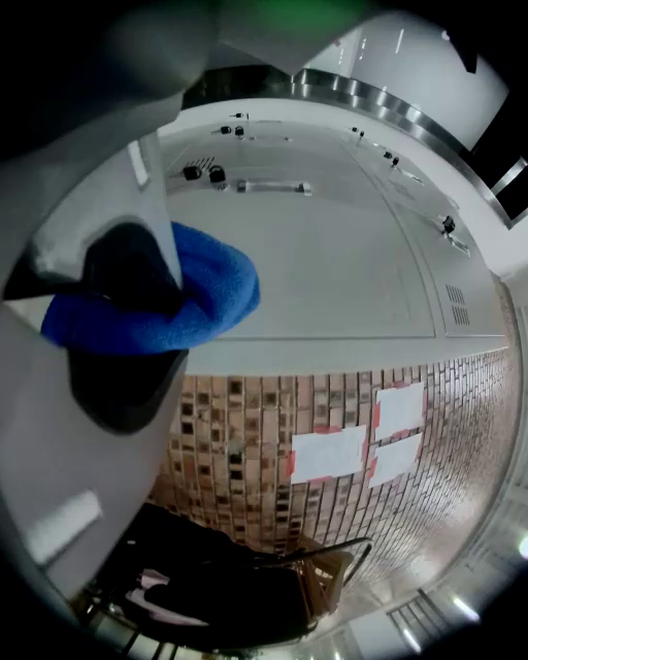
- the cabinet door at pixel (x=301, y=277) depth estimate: 14.6 centimeters
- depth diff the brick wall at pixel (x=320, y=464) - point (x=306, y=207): 29.6 centimeters
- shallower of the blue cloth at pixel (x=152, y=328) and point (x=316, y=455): the blue cloth at pixel (x=152, y=328)
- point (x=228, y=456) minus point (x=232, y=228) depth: 31.1 centimeters
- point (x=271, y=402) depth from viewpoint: 51.8 centimeters
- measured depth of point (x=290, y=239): 15.7 centimeters
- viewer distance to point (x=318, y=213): 16.8 centimeters
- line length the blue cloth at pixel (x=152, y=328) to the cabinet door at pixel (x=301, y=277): 13.2 centimeters
